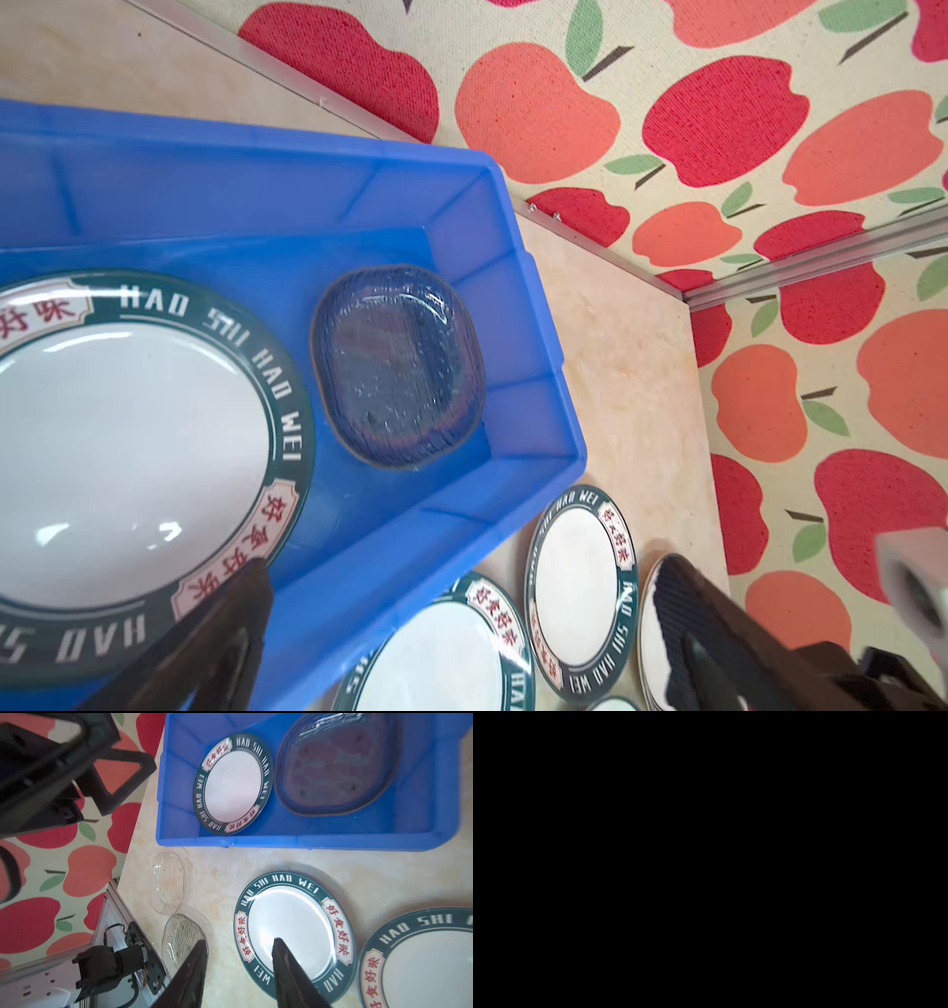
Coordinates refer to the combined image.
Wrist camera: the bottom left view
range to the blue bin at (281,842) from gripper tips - 11.2 centimeters
